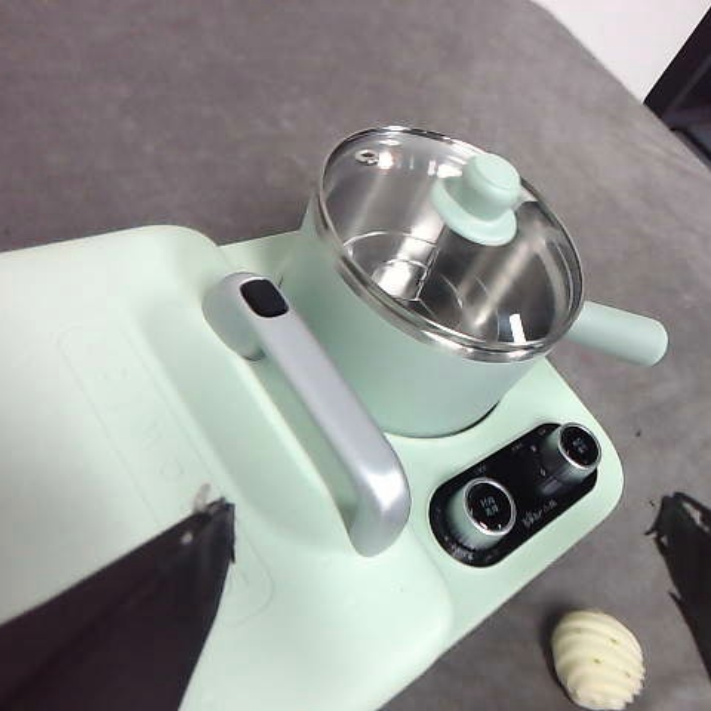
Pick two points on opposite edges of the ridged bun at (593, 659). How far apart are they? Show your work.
Actual size: about 5.5 cm
Edge pixels: (551, 659), (643, 659)
Size in the image = 643 - 551 = 92 px
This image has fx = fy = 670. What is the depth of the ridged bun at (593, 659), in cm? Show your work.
Distance = focal length * actual size / size in the image = 670 * 5.5 / 92 = 40.1 cm
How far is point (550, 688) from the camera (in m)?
0.394
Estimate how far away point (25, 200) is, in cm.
42.4
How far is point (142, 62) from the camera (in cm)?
55.0
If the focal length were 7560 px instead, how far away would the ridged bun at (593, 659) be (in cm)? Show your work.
Distance = focal length * actual size / size in the image = 7560 * 5.5 / 92 = 452.0 cm
